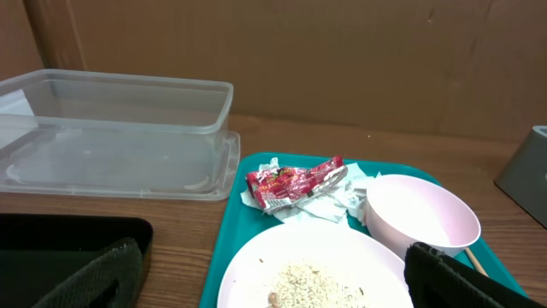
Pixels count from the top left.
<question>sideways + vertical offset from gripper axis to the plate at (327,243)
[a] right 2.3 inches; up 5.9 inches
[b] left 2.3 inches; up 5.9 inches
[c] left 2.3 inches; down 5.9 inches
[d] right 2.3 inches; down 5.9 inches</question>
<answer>d</answer>
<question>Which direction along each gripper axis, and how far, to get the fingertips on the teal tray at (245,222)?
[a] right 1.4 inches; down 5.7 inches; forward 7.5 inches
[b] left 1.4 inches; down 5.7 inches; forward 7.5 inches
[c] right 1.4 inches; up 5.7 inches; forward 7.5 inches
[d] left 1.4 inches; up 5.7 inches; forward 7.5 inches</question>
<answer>b</answer>
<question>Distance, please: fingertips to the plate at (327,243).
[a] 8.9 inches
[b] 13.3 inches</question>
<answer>a</answer>
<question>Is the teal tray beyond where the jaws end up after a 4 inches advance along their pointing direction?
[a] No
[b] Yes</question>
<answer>b</answer>
